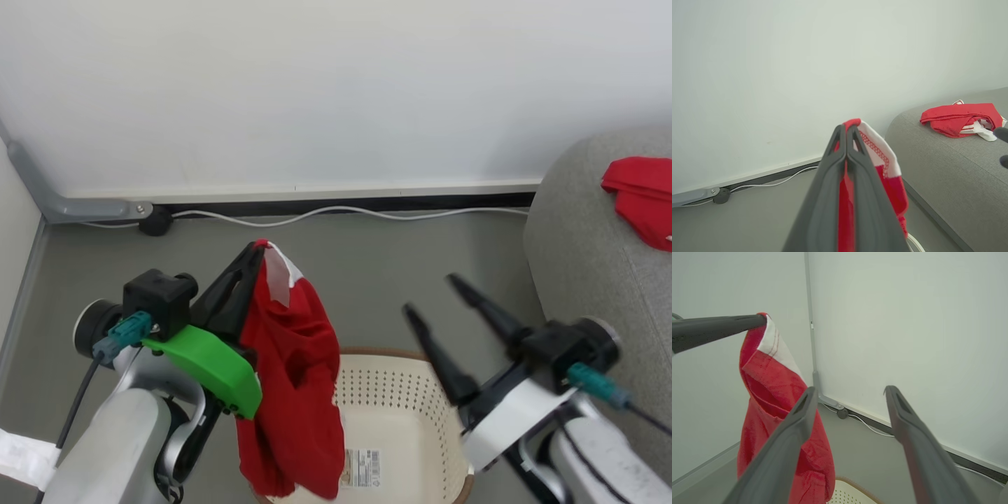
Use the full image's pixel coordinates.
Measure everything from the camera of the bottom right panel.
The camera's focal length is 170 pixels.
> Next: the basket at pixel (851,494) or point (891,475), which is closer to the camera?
The basket at pixel (851,494)
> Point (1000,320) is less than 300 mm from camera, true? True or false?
False
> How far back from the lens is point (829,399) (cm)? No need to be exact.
89 cm
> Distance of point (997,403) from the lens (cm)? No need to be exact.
48 cm
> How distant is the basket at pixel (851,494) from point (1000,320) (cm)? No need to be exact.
59 cm
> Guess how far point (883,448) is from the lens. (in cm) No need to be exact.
68 cm
